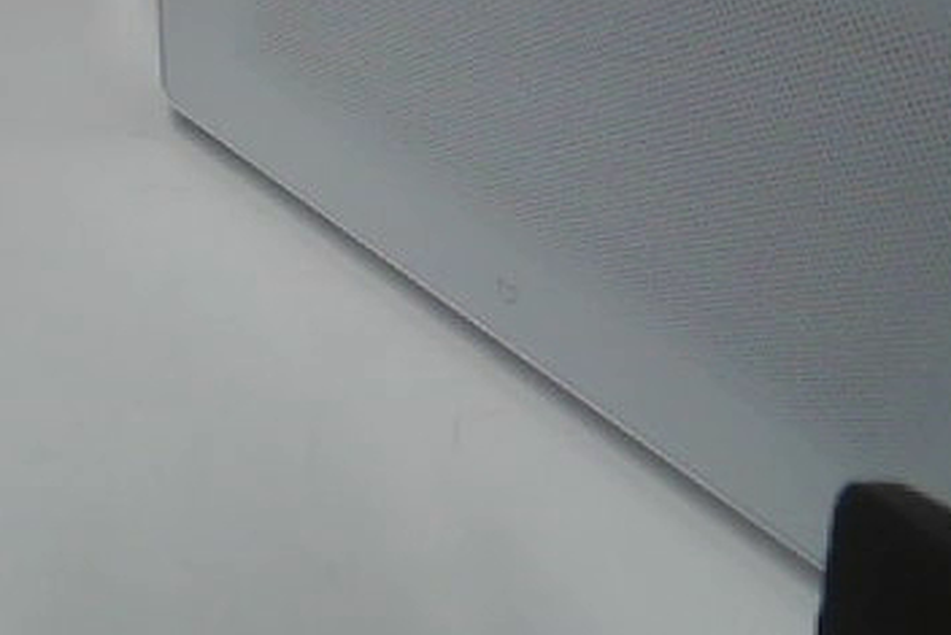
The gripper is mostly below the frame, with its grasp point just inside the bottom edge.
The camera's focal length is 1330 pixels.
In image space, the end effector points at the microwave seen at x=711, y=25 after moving up.
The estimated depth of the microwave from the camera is 31.9 centimetres.
